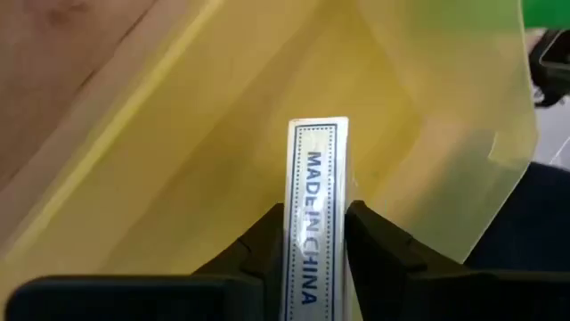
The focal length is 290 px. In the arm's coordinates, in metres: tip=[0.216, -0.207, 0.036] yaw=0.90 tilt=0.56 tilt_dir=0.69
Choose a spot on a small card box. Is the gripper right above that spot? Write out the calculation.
Small card box: at (317, 205)
Going straight down, the gripper lands at: (256, 164)
Offset right in the image ≈ -0.012 m (measured parallel to the ground, though from here the point appears right of the landing spot)
Offset up in the image ≈ 0.018 m (measured parallel to the ground, though from here the point appears below the landing spot)
Image right, in the arm's axes = (cos(yaw), sin(yaw)) = (cos(0.90), sin(0.90)) = (0.622, 0.783)
Image up, in the arm's axes = (-sin(yaw), cos(yaw)) = (-0.783, 0.622)
Move = offset right × image right + offset up × image up = -0.012 × (0.622, 0.783) + 0.018 × (-0.783, 0.622) = (-0.022, 0.002) m
Target = tip + move = (0.216, -0.207) + (-0.022, 0.002) = (0.194, -0.205) m
Length of the move = √((-0.022)² + 0.002²) = 0.022 m
Lined up (within 0.02 m)? 0.022 ≥ 0.02, so no
